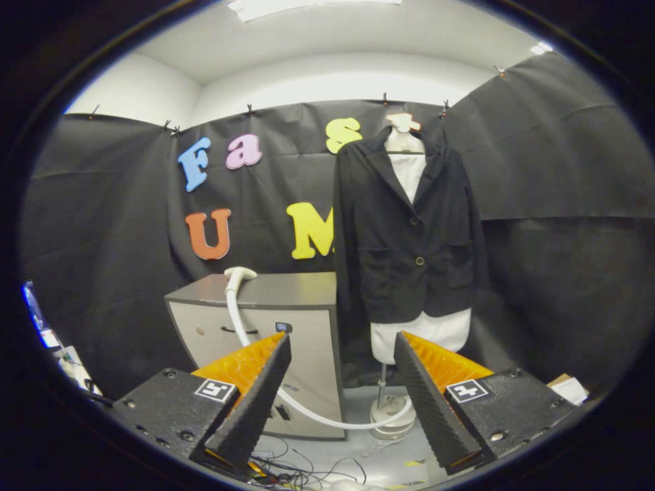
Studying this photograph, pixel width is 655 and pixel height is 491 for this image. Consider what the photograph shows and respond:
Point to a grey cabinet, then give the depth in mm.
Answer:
(268, 327), 508 mm

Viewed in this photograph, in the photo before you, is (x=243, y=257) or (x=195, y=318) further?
(x=243, y=257)

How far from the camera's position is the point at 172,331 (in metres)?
0.975

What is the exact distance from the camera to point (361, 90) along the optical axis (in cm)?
96.3

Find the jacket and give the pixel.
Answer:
(410, 232)

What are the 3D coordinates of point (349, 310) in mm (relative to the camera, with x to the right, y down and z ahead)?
(63, 223, 627)

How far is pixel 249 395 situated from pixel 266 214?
1075mm

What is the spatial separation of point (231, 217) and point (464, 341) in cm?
123.6

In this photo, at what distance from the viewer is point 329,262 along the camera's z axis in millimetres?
1085

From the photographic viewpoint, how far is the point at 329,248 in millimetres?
1068

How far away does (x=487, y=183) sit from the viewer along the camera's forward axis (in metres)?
0.715

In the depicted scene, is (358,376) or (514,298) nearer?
(514,298)

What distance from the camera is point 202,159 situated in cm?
108.6

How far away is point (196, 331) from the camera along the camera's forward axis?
20.81 inches

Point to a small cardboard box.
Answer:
(565,387)

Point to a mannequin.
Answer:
[421, 332]

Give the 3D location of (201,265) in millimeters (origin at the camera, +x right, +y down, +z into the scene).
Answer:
(-754, 131, 1149)

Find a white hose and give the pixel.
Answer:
[287, 399]

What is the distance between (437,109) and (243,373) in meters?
1.520

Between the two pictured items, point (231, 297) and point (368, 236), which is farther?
point (368, 236)

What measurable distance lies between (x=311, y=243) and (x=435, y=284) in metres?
0.663

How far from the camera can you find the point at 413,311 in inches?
21.41
